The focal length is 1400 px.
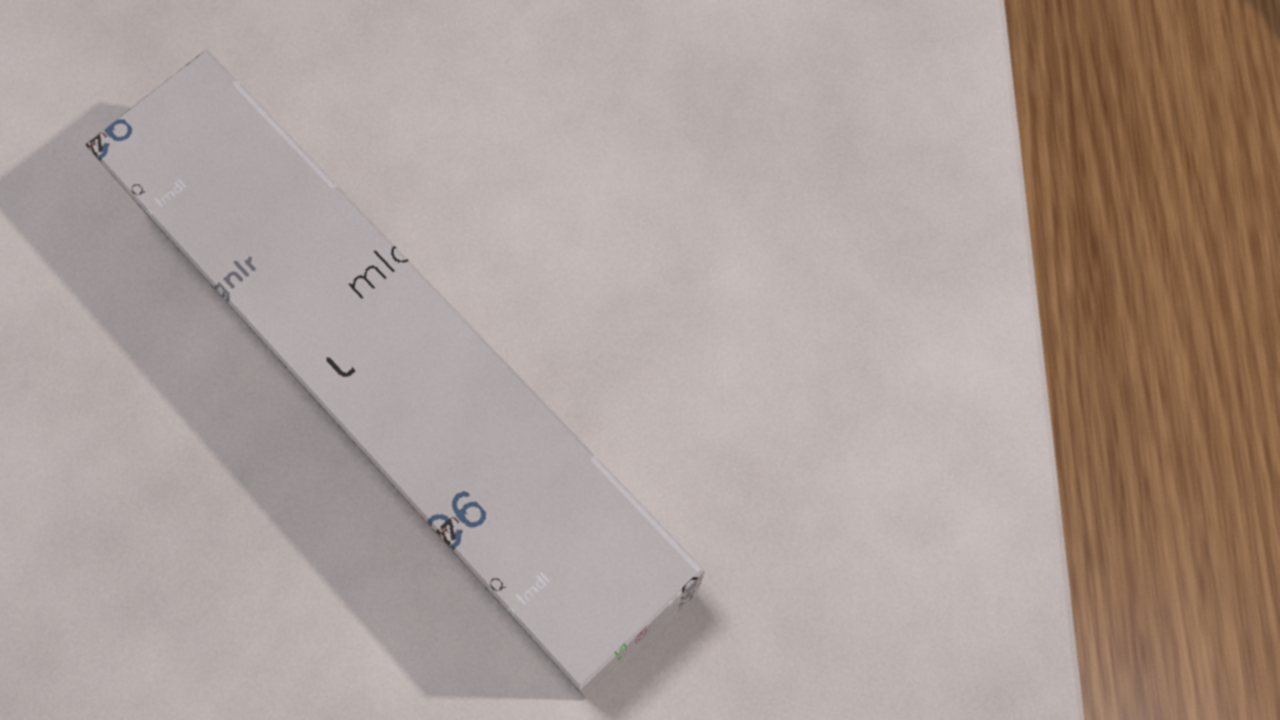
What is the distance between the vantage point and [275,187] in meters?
0.351

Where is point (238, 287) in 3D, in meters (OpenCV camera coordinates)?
(-0.098, -0.018, 0.343)

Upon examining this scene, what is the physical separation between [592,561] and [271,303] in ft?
0.332

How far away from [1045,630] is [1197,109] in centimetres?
117.1

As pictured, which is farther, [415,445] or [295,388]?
[295,388]

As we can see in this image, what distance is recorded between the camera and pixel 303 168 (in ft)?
1.156

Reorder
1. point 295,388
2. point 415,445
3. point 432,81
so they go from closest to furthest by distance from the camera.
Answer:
point 415,445 < point 295,388 < point 432,81

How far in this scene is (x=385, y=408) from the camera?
334 mm

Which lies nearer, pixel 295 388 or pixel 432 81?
pixel 295 388

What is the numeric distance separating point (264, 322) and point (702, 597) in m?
0.132

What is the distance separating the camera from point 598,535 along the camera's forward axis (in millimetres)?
326

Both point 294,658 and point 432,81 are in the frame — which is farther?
point 432,81

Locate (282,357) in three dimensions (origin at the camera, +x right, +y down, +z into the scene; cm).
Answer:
(-8.6, -0.1, 33.8)

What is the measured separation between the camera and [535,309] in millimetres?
389

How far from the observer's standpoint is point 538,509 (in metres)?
0.328

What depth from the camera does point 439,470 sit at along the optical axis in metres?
0.330

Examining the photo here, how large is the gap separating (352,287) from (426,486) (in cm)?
5.4

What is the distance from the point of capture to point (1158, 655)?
48.96 inches

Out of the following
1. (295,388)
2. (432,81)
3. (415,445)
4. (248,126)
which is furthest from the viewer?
(432,81)

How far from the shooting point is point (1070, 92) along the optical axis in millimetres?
1401

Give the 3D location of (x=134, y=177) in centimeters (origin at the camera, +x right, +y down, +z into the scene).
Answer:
(-12.7, -4.6, 35.1)

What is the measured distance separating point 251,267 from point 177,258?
60 millimetres

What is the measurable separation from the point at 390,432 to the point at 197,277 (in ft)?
0.316
